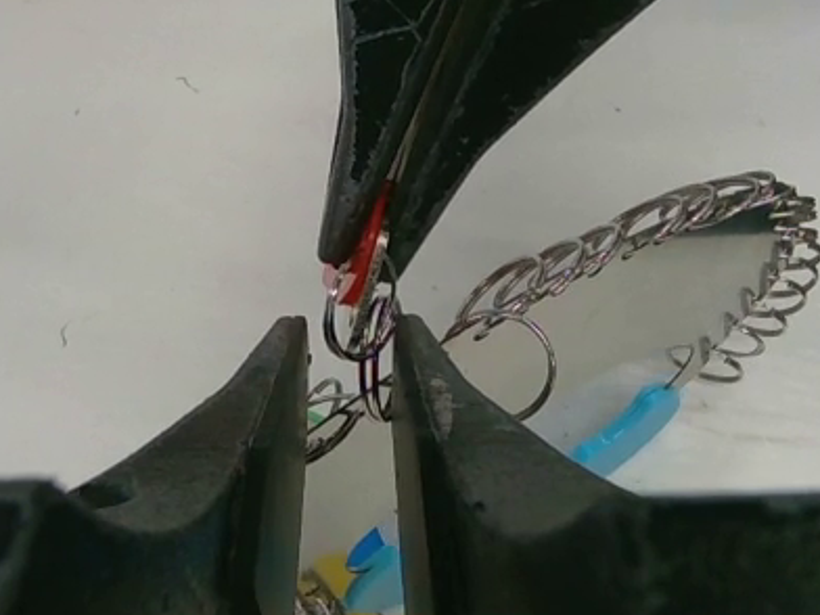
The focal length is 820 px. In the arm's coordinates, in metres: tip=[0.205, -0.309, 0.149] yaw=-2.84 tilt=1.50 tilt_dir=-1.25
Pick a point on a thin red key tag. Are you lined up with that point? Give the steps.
Thin red key tag: at (367, 235)
Going straight down, the gripper lands at: (346, 331)
Error right in the picture ≈ 0.011 m
Error up in the picture ≈ 0.001 m
Picture right, in the arm's axes = (cos(yaw), sin(yaw)) = (cos(-2.84), sin(-2.84)) = (-0.955, -0.297)
Picture up, in the arm's axes = (-sin(yaw), cos(yaw)) = (0.297, -0.955)
Move = error right × picture right + error up × picture up = 0.011 × (-0.955, -0.297) + 0.001 × (0.297, -0.955) = (-0.010, -0.004) m
New position = tip + move = (0.205, -0.309) + (-0.010, -0.004) = (0.195, -0.313) m
Distance to move = √((-0.010)² + (-0.004)²) = 0.011 m
Lined up (within 0.02 m)? 0.011 < 0.02, so yes
